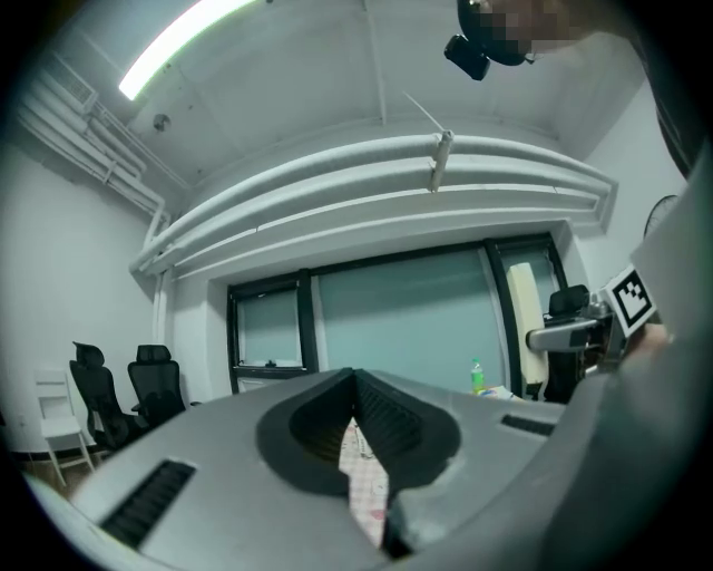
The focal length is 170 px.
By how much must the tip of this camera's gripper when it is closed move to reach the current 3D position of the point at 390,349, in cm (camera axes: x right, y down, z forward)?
(26.2, 45.8, 118.0)

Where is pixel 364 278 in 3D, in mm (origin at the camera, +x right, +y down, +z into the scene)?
(70, -68, 1456)

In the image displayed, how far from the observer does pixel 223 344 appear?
1349 mm

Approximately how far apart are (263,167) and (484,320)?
259.0 cm

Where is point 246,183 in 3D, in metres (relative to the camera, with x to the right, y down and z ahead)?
(-0.603, -0.563, 0.742)

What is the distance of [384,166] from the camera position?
0.845 meters

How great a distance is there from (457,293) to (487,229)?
1.940 ft

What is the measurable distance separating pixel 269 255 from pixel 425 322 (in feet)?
4.490

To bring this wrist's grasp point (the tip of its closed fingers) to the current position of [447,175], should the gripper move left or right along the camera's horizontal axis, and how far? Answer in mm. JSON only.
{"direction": "right", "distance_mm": 544}

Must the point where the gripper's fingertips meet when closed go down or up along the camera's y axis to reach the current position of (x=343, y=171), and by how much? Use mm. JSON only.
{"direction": "up", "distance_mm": 718}

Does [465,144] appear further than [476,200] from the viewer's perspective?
No

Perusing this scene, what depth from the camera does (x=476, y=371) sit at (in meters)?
0.679

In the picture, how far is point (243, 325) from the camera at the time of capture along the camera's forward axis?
5.009 feet

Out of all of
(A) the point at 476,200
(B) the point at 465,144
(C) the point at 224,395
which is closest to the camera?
(B) the point at 465,144

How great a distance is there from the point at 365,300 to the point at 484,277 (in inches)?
42.94

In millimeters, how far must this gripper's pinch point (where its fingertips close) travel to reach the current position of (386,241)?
1126

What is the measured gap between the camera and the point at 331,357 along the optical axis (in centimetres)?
134.2

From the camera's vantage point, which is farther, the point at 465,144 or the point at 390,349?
the point at 390,349

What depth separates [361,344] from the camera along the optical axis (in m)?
1.334

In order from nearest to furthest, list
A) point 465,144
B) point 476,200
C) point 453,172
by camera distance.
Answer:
point 465,144, point 453,172, point 476,200

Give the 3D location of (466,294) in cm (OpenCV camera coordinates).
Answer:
(93.8, 7.7, 129.6)

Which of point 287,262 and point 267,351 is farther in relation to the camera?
point 267,351

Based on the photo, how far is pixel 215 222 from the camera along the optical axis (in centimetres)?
99.1

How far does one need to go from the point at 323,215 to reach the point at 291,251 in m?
0.363

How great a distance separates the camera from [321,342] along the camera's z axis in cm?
137.4

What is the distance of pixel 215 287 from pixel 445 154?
2.094 m

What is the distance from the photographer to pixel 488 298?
125.6cm
